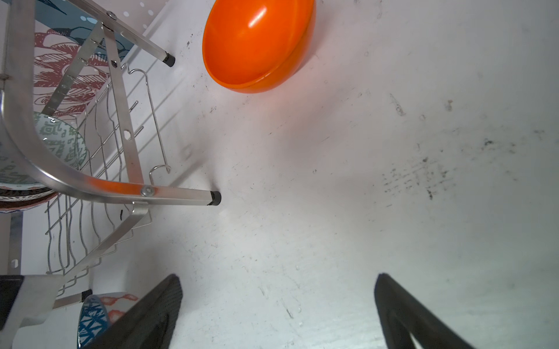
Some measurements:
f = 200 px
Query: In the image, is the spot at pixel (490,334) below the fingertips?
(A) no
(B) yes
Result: (B)
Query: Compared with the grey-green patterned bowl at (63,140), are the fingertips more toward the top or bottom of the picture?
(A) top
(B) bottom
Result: (B)
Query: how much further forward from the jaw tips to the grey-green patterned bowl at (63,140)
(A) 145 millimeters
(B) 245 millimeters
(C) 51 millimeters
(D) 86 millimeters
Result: (B)
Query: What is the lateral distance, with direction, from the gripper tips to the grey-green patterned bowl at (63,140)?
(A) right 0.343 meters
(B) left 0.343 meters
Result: (B)
